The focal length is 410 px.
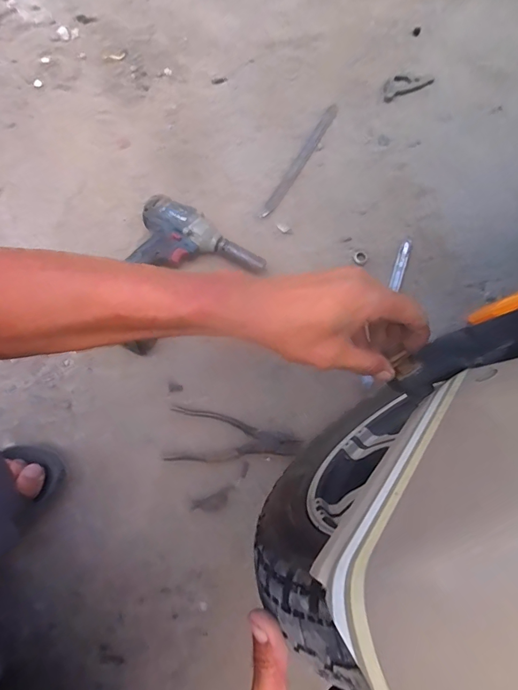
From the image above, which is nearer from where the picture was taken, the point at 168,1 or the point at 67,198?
the point at 67,198

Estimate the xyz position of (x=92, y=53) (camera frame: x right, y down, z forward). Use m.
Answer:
(-0.326, -0.569, 0.799)

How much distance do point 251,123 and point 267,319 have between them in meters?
0.605

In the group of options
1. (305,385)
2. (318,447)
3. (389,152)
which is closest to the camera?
(318,447)

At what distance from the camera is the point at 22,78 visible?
0.762 meters

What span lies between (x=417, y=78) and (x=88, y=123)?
647 millimetres

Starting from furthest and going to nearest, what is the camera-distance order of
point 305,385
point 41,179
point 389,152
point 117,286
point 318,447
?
point 389,152 → point 41,179 → point 305,385 → point 318,447 → point 117,286

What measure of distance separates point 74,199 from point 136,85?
0.291 meters

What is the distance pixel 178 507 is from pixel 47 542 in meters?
0.161

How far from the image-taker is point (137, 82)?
0.794m

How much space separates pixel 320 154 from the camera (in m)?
0.748

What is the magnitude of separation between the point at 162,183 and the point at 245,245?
18.7cm

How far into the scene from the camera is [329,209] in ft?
2.343

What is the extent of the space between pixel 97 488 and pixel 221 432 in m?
0.177

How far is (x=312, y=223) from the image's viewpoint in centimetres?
70.2

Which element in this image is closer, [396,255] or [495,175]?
[396,255]

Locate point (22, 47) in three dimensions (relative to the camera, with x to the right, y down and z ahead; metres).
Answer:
(-0.452, -0.567, 0.781)

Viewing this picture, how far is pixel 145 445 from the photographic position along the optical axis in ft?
1.868

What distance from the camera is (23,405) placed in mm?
575

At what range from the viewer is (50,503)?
524 mm

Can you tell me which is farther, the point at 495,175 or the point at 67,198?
the point at 495,175

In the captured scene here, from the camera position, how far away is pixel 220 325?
30.5 cm

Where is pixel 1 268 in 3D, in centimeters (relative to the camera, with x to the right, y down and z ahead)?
(-17.8, -5.3, 28.3)
